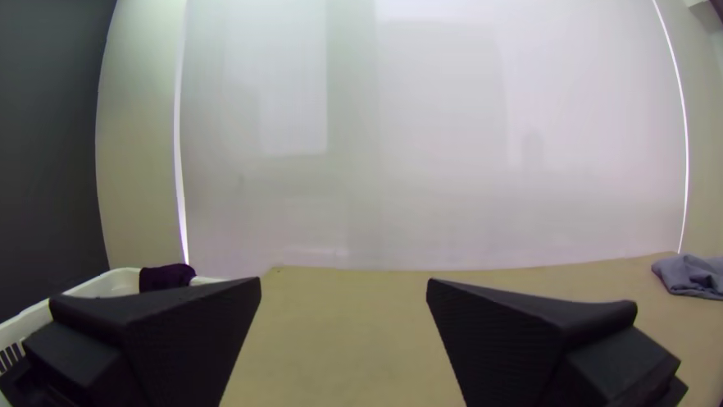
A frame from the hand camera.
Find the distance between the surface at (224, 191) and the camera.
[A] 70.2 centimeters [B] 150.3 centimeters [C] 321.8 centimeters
[A]
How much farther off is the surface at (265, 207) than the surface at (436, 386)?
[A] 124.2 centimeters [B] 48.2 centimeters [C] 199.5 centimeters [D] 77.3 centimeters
[B]
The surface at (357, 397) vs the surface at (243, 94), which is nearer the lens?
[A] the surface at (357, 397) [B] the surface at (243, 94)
[A]
